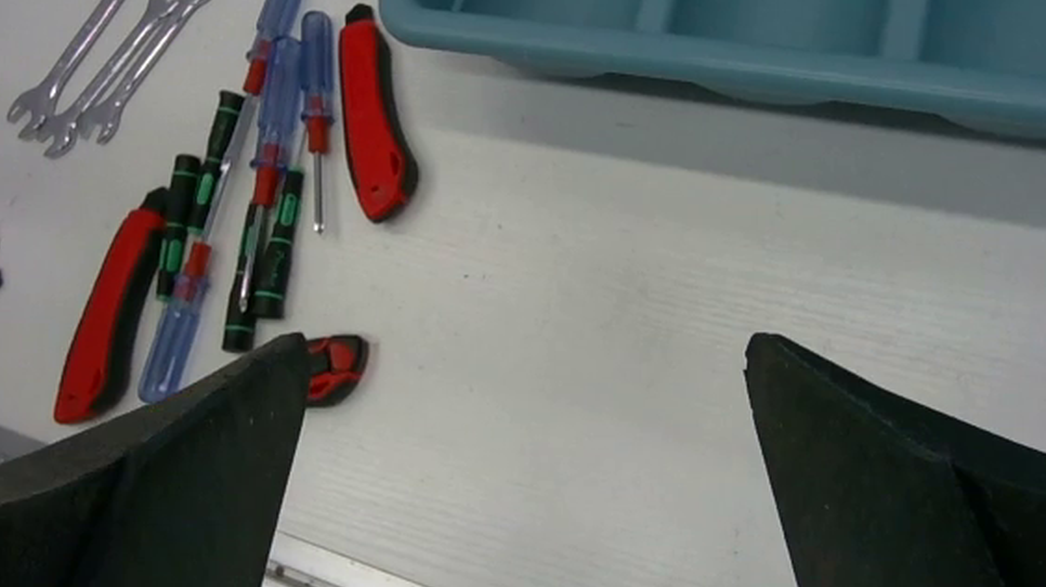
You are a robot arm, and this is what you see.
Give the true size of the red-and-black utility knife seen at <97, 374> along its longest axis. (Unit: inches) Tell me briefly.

Estimated 5.4 inches.

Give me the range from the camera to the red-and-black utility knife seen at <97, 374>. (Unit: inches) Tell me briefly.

17.6 inches from the camera.

